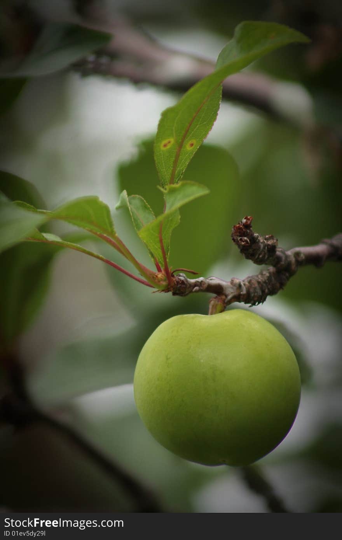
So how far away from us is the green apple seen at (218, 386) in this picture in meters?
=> Looks like 0.197 metres.
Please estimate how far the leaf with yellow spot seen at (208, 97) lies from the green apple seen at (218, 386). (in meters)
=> Straight line: 0.091 metres.
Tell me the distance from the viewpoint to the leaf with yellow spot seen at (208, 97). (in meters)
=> Maybe 0.202 metres.
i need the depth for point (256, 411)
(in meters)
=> The camera is 0.198 metres from point (256, 411).
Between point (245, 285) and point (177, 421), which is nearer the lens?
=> Looks like point (177, 421).
